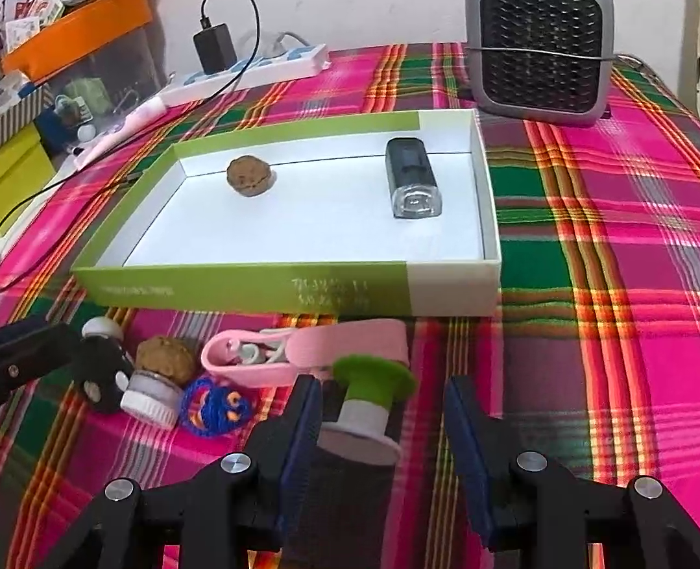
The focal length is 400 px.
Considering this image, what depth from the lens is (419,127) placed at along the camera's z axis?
0.26 m

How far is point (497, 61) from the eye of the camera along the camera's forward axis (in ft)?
0.84

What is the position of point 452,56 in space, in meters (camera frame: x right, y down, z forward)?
(0.125, -0.290, 0.435)

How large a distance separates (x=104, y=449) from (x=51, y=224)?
0.31 m

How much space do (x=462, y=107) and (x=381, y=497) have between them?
31.4 centimetres

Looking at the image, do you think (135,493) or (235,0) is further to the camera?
(235,0)

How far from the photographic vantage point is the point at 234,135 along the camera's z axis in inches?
11.13

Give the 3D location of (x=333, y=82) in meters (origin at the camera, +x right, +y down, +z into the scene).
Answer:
(-0.023, -0.233, 0.419)

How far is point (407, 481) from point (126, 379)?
136 mm

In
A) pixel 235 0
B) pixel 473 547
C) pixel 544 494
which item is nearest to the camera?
pixel 544 494

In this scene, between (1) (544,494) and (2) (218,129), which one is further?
(2) (218,129)

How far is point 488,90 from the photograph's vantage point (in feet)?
0.91

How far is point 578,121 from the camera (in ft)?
0.86

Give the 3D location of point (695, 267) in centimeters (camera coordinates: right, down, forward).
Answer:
(19.3, -1.0, 16.2)

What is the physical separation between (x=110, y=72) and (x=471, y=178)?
0.60 m

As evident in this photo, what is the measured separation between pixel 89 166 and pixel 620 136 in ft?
1.92

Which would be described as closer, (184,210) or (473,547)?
(473,547)

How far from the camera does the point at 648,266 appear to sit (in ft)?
0.56

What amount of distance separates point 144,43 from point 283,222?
0.59 metres

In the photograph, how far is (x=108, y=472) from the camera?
0.15 meters

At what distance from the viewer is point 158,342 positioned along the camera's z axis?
0.17 m

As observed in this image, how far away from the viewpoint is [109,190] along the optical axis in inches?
13.88

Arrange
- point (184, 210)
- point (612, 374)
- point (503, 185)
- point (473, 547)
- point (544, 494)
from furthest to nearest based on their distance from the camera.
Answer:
point (184, 210) > point (503, 185) > point (612, 374) > point (473, 547) > point (544, 494)
